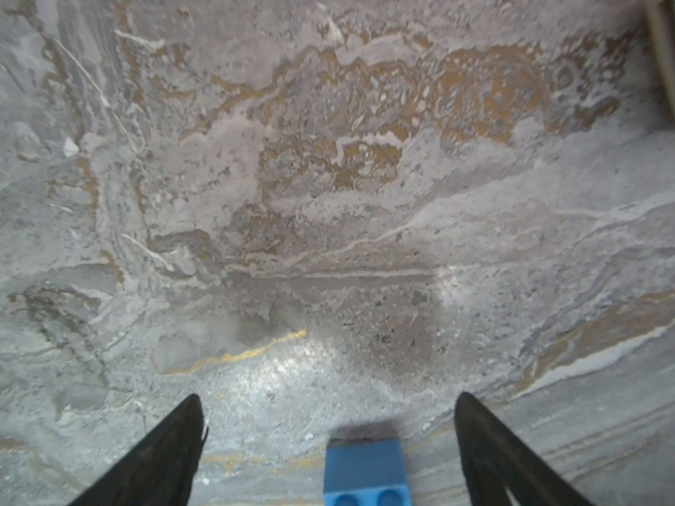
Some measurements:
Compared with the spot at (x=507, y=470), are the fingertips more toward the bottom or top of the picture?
top
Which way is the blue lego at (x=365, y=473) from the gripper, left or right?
right
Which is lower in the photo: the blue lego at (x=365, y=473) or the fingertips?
the blue lego at (x=365, y=473)
